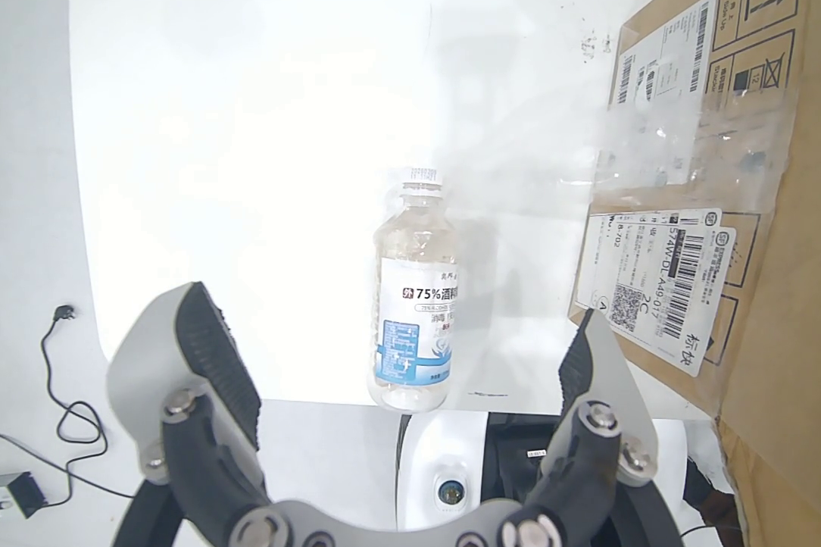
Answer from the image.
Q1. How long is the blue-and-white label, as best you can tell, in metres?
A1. 0.087 m

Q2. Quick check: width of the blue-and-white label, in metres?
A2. 0.052 m

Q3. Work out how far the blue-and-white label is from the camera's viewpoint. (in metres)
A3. 0.246 m

